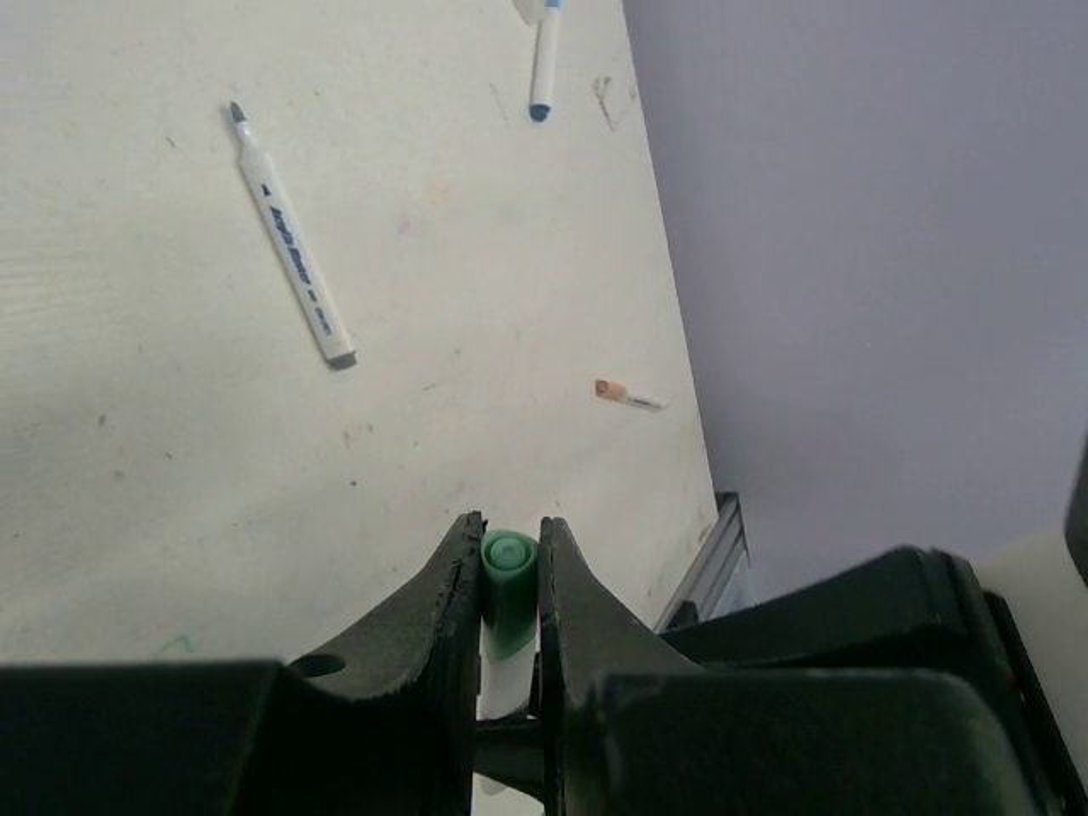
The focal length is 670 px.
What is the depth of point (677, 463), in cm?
65.1
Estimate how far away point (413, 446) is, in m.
0.334
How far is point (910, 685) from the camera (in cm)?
3.4
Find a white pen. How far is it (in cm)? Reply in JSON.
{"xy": [255, 162], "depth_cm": 26.1}
